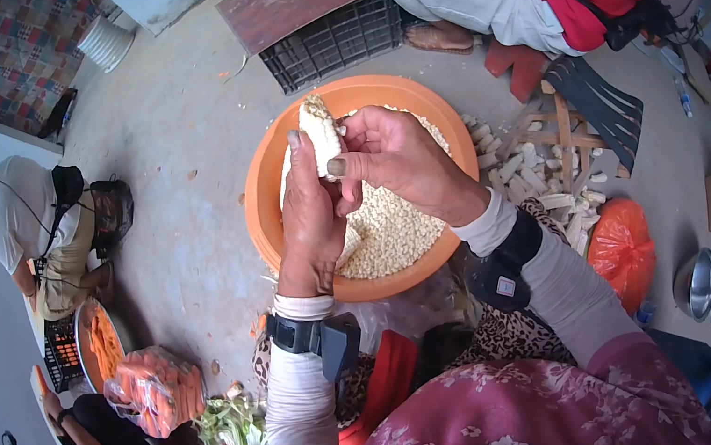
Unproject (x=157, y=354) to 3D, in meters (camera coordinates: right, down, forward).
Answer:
(-0.675, 0.440, 0.725)

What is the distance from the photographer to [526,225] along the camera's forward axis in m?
0.224

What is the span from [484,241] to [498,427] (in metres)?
0.169

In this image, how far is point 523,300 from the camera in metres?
0.230

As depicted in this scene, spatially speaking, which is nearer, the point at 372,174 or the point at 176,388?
the point at 372,174

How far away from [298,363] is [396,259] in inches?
16.06

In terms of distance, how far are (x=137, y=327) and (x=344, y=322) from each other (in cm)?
112.0

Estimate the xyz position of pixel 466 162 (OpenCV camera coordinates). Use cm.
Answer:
(22.9, -12.5, 55.3)

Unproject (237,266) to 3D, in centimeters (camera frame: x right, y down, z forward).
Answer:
(-36.0, 13.1, 82.0)

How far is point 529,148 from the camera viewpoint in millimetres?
645

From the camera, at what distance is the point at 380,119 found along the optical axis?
0.233 m

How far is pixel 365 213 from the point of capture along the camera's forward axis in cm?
68.5

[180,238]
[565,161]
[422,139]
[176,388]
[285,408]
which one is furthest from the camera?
[180,238]

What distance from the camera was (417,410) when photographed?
265 millimetres

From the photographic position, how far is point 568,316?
23.2cm

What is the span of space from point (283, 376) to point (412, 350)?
348mm

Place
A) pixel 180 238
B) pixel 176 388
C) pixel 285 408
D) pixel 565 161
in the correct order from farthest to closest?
1. pixel 180 238
2. pixel 176 388
3. pixel 565 161
4. pixel 285 408

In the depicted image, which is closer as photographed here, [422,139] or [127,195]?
[422,139]

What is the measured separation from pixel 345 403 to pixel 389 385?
0.085 meters

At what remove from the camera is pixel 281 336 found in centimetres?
25.6

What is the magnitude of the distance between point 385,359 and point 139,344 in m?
1.024

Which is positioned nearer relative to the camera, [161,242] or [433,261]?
[433,261]

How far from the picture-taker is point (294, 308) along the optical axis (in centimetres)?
25.5
